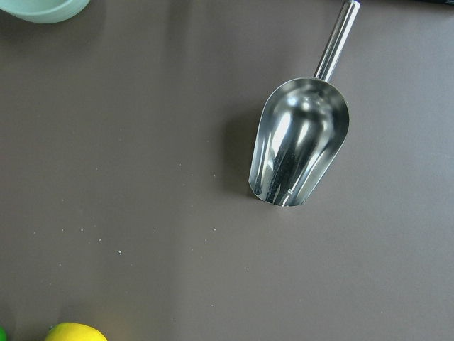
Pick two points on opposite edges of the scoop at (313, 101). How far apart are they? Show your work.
Actual span ≈ 8.5 cm
Edges: (273, 91), (347, 111)
Span in the image = √((347 - 273)² + (111 - 91)²) = 77 px
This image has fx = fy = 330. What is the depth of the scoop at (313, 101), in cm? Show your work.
Depth = focal length · actual span / span in the image = 330 · 8.5 / 77 = 36.4 cm
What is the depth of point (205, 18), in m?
0.413
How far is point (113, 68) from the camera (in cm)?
40.4
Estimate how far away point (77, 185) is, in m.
0.390
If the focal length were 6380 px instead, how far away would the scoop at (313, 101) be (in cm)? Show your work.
Depth = focal length · actual span / span in the image = 6380 · 8.5 / 77 = 704.3 cm
